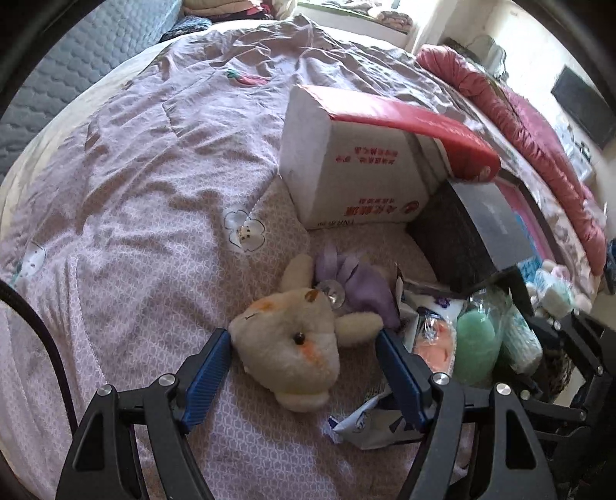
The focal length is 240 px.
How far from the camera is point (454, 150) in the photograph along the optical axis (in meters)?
0.123

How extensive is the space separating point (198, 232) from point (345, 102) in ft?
0.380

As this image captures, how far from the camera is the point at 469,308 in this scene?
0.408 feet

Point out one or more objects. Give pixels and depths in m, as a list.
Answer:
- lilac quilted bedspread (127,215): 0.129 m

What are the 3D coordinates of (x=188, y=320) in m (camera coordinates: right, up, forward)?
(-0.059, -0.026, 0.108)

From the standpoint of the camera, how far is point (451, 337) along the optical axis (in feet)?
0.368

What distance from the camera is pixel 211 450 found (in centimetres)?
8.0

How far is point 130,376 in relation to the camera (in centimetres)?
8.6

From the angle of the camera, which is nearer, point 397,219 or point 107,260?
point 107,260

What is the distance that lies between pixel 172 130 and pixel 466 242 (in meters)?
0.272

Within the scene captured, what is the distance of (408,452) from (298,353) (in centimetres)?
9.3

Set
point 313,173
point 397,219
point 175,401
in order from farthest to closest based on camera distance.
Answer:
point 397,219, point 313,173, point 175,401

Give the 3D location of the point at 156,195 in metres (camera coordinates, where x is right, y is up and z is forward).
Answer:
(-0.107, 0.053, 0.139)

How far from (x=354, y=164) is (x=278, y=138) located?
4.68 inches

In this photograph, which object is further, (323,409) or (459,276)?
(459,276)

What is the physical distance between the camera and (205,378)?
0.076 m

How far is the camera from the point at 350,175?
123 mm

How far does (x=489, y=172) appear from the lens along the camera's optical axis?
0.474 ft
